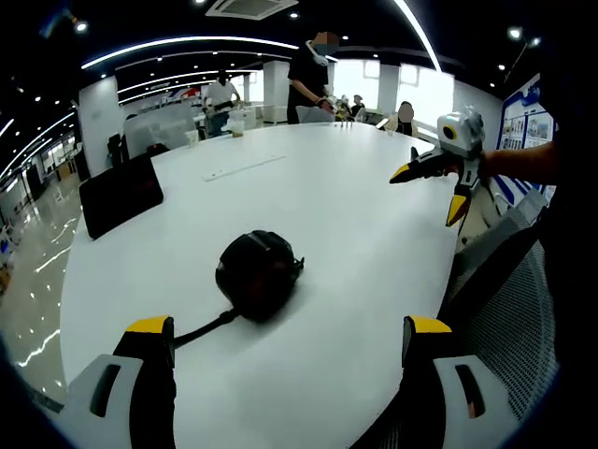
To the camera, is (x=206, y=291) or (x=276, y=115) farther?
(x=276, y=115)

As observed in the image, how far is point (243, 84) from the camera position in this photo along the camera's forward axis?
17.975 feet

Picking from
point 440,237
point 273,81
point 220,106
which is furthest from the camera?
point 273,81

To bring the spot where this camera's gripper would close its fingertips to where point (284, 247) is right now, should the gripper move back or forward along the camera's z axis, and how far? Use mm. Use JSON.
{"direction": "forward", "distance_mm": 86}

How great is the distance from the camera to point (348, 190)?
1.585ft

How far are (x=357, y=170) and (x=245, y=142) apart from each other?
578 millimetres

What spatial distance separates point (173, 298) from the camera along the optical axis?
223 millimetres

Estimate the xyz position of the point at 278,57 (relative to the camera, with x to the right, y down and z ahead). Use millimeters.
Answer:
(-483, -5283, 4434)

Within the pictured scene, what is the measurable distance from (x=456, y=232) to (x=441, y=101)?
4.921 m

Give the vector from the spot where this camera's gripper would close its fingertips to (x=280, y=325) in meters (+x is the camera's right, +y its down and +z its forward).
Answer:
(-0.019, 0.054, 0.094)

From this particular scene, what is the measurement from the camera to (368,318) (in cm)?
21.4

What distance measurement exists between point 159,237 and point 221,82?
311.1 centimetres

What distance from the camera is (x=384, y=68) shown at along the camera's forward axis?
11.554 feet

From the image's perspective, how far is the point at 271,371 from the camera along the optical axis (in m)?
0.165

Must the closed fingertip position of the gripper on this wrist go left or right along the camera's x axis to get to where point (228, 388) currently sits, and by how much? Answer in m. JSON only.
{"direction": "left", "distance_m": 0.072}

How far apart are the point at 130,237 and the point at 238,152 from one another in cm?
55.9

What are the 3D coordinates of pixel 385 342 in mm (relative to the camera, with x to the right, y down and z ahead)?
(107, 135, 186)

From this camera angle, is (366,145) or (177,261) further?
(366,145)

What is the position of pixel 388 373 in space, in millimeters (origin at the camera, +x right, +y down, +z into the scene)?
(103, 160, 155)

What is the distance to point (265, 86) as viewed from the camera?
5166 millimetres

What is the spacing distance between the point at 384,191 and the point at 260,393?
0.520 meters

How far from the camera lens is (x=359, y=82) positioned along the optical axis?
168.29 inches

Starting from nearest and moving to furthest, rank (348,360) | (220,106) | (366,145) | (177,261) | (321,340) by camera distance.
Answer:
(348,360)
(321,340)
(177,261)
(366,145)
(220,106)

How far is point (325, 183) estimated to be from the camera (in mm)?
507

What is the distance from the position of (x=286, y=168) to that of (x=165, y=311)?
50.5cm

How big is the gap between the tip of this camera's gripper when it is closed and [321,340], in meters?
0.108

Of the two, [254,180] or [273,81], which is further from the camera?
[273,81]
